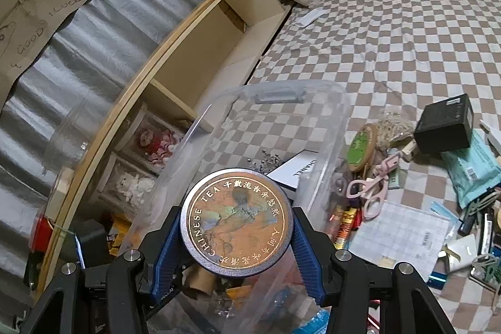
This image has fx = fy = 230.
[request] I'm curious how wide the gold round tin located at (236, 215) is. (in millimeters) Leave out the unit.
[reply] 54
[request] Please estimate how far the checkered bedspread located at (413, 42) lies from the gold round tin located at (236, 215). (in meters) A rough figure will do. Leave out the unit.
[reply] 0.64
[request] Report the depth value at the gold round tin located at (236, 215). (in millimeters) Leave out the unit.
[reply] 105
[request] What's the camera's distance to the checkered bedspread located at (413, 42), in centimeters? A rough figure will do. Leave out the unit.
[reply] 40
